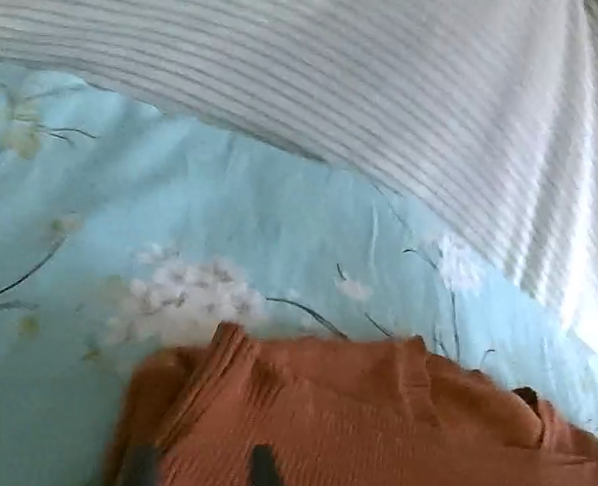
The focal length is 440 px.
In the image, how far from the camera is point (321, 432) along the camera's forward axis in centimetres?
17.7

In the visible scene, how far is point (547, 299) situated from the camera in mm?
488

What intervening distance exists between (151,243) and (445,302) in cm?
23.2

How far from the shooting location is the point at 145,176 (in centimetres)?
27.0

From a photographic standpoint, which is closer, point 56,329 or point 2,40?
point 56,329

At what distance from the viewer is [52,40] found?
29.8 centimetres

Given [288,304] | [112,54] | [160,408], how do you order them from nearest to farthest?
[160,408] < [288,304] < [112,54]

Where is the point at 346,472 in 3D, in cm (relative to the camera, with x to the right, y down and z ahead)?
(2.3, 9.3, 16.7)

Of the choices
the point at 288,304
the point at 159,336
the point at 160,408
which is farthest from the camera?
the point at 288,304

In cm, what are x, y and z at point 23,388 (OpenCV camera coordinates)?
(-10.9, 5.5, 14.4)

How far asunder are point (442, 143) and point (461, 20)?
0.116 meters

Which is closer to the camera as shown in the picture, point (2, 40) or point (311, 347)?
point (311, 347)

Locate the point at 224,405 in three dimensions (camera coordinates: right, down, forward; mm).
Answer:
(-28, 63, 163)

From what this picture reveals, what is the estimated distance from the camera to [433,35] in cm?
33.7

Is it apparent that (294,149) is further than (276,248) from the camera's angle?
Yes

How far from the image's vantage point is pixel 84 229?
21.8cm

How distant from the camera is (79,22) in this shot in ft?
0.970

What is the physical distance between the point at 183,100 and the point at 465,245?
289 mm

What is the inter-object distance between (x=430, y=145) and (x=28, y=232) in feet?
1.082

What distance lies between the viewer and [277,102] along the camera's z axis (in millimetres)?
359

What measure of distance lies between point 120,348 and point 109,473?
0.197 feet

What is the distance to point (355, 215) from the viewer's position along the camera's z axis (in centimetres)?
35.2

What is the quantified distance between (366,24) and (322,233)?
0.179 metres
